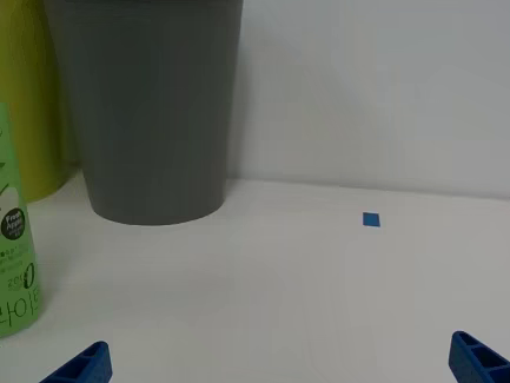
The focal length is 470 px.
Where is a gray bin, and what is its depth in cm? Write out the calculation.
Position in the image: (150, 101)
Endpoints: (70, 105), (230, 113)
Size in pixels = √((230 - 70)² + (113 - 105)²) = 160 px
Real size ≈ 16.1 cm
Depth = focal length · real size / size in pixels = 470 · 16.1 / 160 = 47.3 cm
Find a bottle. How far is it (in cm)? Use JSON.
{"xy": [20, 295], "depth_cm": 31.6}
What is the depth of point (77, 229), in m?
0.481
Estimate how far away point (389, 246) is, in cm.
48.1
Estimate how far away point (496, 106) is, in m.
0.590
